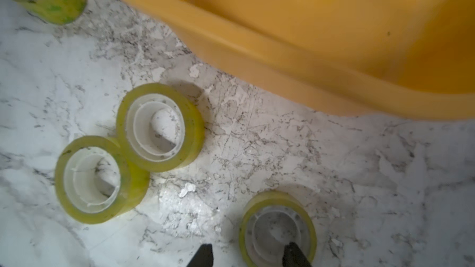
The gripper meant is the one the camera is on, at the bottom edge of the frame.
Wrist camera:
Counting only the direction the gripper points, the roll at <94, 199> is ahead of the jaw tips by 2.4 cm.
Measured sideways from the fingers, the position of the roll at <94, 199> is 9.7 cm left.
